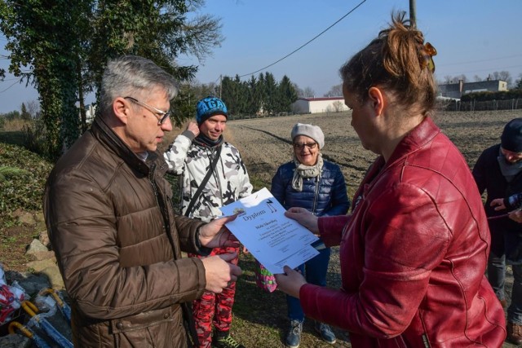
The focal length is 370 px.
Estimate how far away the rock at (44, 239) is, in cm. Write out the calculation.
Endpoints: (43, 230), (49, 249)
True size ≈ 35.5 cm
Apparent size = √((49 − 43)² + (249 − 230)²) = 20 px
Depth = focal length × true size / apparent size = 370 × 35.5 / 20 = 656.8 cm
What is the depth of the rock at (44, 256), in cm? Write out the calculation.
Endpoints: (31, 256), (54, 254)
True size ≈ 35.2 cm
Apparent size = √((54 − 31)² + (256 − 254)²) = 23 px
Depth = focal length × true size / apparent size = 370 × 35.2 / 23 = 566.3 cm
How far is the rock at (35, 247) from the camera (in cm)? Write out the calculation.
Endpoints: (26, 252), (48, 249)
True size ≈ 34.8 cm
Apparent size = √((48 − 26)² + (252 − 249)²) = 22 px
Depth = focal length × true size / apparent size = 370 × 34.8 / 22 = 585.3 cm
